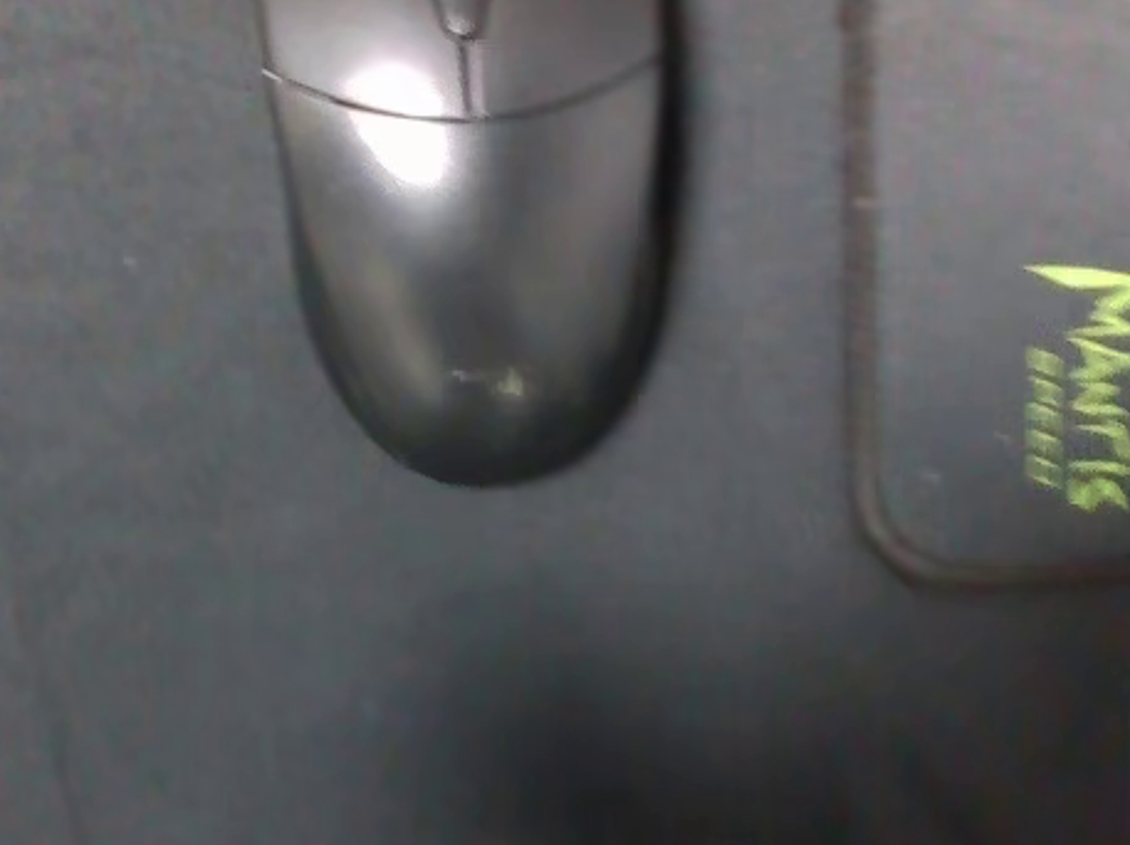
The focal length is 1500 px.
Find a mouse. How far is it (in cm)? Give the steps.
Pixel: (466, 70)
Edges: (285, 203), (658, 203)
Size in pixels = 658 − 285 = 373 px
Real size ≈ 5.9 cm
Distance from the camera = focal length × real size / size in pixels = 1500 × 5.9 / 373 = 23.7 cm
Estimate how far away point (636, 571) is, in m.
0.262
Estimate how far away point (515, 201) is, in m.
0.223
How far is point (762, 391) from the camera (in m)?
0.256
